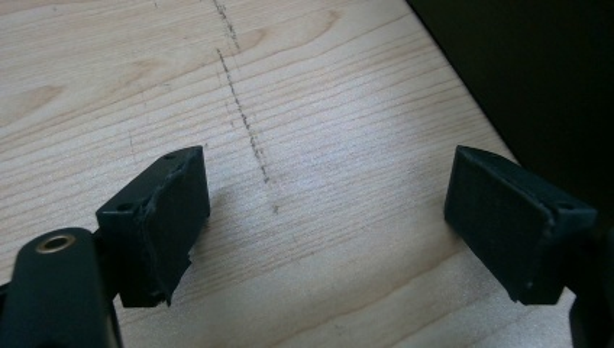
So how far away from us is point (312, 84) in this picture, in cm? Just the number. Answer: 12.7
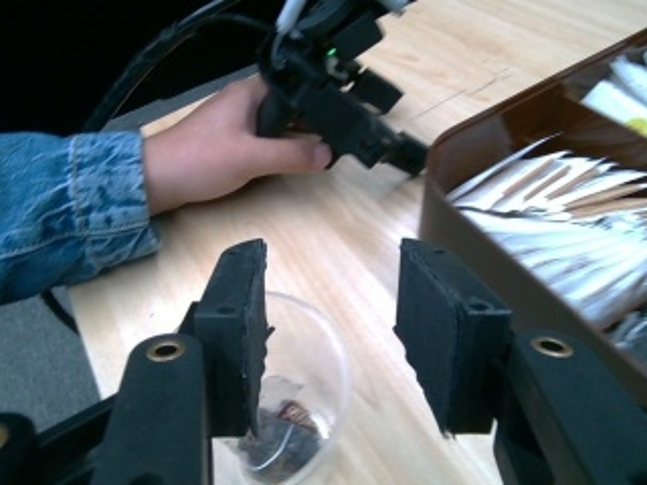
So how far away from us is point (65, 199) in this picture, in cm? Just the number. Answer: 24.0
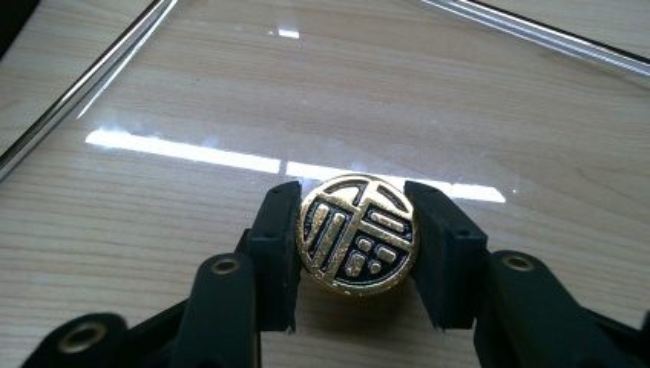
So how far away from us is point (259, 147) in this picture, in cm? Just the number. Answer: 12.8
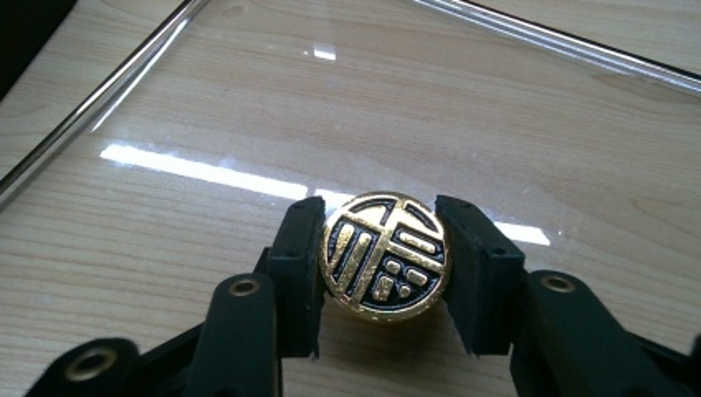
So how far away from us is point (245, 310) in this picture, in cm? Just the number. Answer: 6.1
